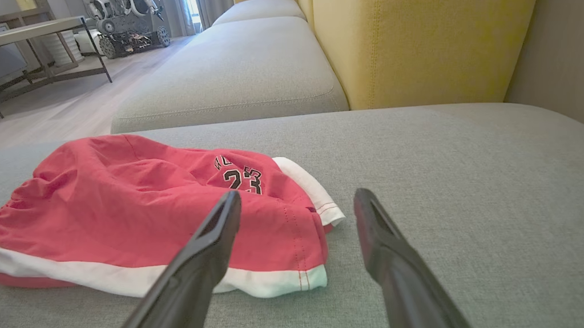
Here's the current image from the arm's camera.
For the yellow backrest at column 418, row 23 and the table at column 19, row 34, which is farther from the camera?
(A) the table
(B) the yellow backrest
A
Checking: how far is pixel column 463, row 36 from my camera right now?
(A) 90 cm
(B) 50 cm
B
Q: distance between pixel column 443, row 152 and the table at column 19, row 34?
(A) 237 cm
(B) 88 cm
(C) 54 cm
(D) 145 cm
A
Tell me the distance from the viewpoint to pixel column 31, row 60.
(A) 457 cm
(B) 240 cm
B
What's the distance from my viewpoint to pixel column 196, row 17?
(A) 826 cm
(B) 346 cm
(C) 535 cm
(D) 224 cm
B
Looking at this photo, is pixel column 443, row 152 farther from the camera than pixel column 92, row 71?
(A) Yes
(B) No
B
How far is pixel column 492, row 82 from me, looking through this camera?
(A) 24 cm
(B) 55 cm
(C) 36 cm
B
